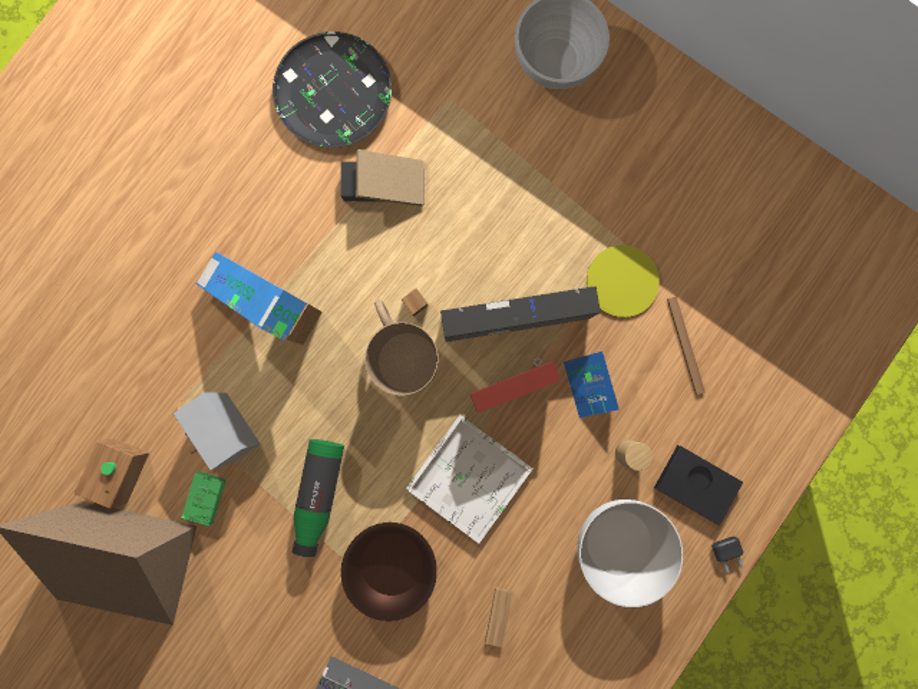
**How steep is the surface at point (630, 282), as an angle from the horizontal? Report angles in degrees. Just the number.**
0

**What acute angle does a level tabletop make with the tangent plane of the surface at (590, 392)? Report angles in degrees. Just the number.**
43

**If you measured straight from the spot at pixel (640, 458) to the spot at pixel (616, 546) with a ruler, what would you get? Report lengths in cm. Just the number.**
13

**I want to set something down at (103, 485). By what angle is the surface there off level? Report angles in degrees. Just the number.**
1

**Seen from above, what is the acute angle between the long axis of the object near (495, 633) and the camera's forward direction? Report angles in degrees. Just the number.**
11

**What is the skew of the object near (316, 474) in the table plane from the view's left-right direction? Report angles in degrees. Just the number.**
79

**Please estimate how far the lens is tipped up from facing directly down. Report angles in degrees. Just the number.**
4

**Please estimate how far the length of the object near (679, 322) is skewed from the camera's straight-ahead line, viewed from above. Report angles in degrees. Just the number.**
16

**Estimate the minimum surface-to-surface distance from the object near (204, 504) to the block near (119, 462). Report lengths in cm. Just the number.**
7

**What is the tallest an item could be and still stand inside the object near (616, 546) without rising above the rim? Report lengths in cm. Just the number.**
6

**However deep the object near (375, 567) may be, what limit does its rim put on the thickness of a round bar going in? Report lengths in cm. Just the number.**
11

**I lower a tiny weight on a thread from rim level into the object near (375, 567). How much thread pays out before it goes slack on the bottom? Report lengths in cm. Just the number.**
4

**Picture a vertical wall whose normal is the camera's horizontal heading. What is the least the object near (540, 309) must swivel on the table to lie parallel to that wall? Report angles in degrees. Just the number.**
9

